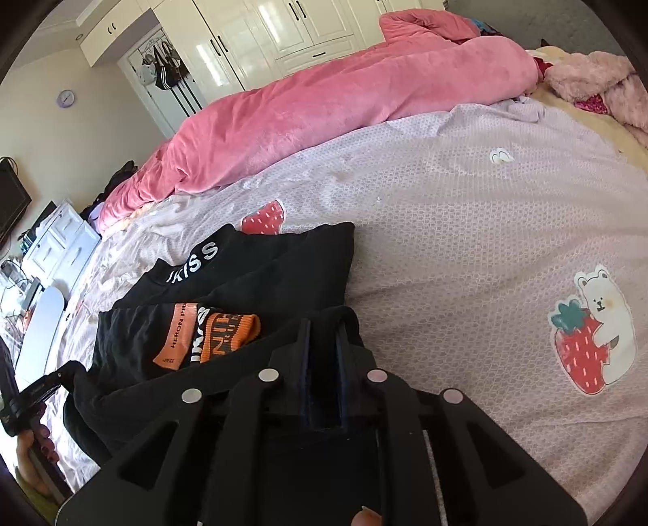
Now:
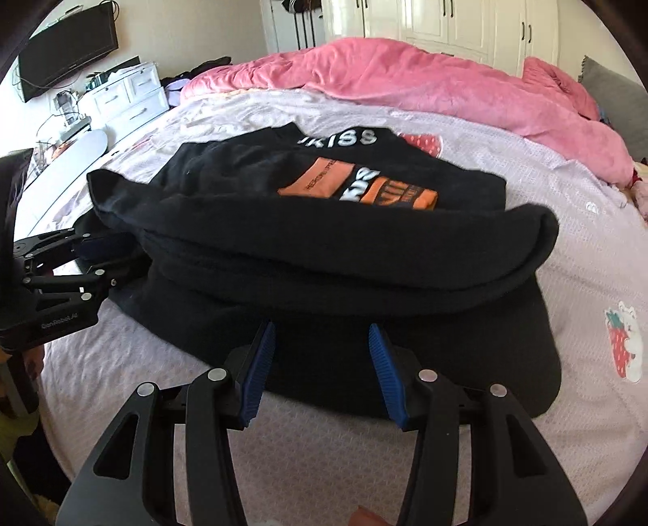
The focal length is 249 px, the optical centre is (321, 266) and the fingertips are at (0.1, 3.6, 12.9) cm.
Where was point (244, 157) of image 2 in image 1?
[131, 325]
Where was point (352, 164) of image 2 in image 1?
[195, 303]
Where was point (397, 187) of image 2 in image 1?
[221, 324]
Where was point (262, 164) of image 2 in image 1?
[140, 334]
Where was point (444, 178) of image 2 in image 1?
[275, 274]
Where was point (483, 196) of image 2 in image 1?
[316, 280]
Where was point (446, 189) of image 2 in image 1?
[273, 293]
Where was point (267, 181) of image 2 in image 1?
[141, 359]
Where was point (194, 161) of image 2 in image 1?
[107, 337]
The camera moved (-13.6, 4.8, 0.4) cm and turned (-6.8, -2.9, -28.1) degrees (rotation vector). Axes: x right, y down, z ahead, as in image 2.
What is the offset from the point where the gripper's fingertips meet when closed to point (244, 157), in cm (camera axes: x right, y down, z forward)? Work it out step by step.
In image 1: (131, 325)
Lens distortion: too large to triangulate
Depth ≈ 24.0 cm
Right of the camera ≈ -8.3 cm
Down from the camera ≈ -11.7 cm
From the fingertips = (right, down, depth) − fingertips = (-8.3, -11.7, 24.0) − (0.1, 3.6, 12.9) = (-8.4, -15.3, 11.1) cm
Between the fingers? no
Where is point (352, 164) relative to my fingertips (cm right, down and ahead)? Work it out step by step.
In image 1: (195, 303)
Lens distortion: too large to triangulate
Depth ≈ 21.9 cm
Right of the camera ≈ 2.8 cm
Down from the camera ≈ -9.6 cm
From the fingertips = (right, down, depth) − fingertips = (2.8, -9.6, 21.9) − (0.1, 3.6, 12.9) = (2.7, -13.2, 9.0) cm
Between the fingers? no
